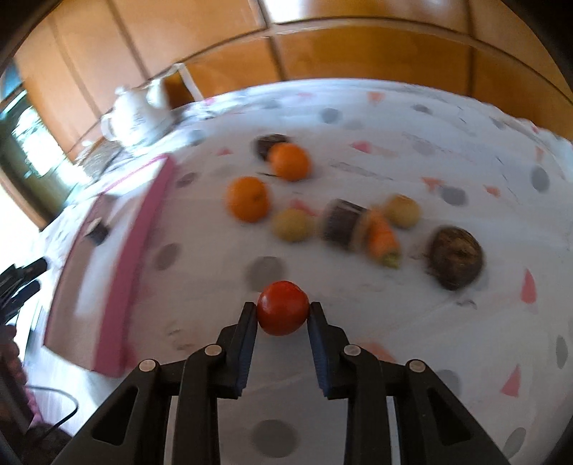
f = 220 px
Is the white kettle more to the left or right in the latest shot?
Left.
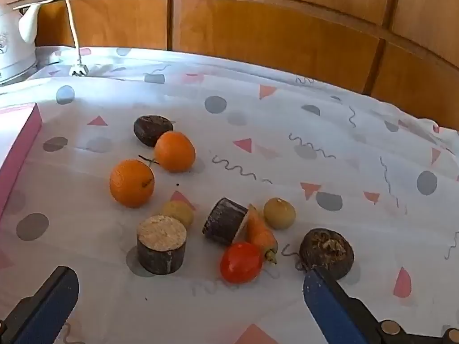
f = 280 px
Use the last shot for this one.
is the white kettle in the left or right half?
Left.
